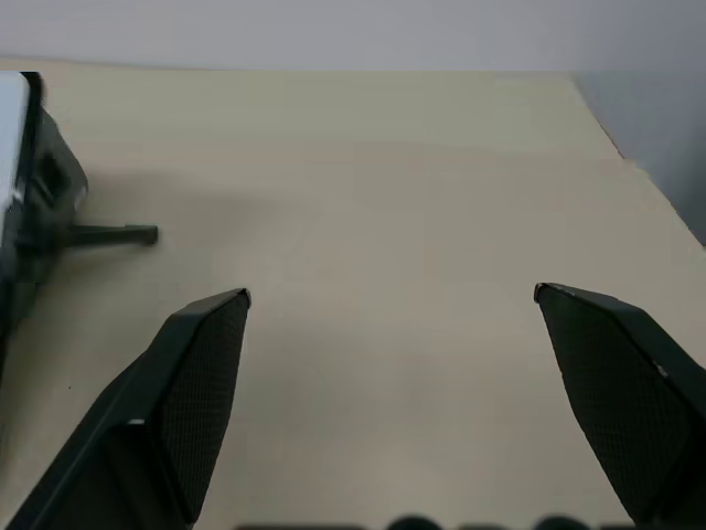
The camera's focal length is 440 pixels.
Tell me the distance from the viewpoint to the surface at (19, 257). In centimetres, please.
About 18.1 centimetres from the camera.
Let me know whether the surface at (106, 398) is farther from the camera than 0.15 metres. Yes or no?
No
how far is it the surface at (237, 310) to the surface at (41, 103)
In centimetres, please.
It's about 16.8 centimetres.
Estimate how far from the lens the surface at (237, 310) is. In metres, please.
The surface at (237, 310) sits about 0.094 metres away.
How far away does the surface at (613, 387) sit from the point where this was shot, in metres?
Looks like 0.074 metres.
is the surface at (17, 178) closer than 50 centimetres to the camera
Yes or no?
Yes
